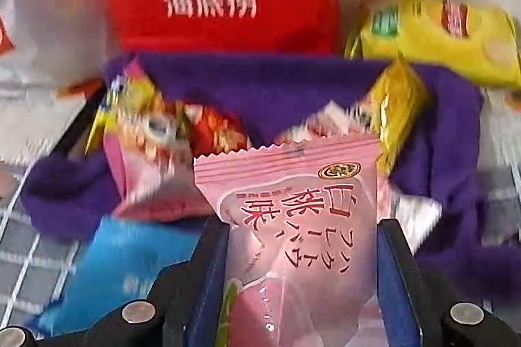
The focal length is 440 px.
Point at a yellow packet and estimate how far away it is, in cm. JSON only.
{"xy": [387, 110], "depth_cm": 33.3}
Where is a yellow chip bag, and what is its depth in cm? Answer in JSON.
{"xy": [470, 40], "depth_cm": 40.6}
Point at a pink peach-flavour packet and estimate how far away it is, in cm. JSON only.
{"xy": [300, 316], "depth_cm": 10.1}
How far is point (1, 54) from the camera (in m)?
0.402
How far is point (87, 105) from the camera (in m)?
0.380
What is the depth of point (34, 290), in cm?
26.7
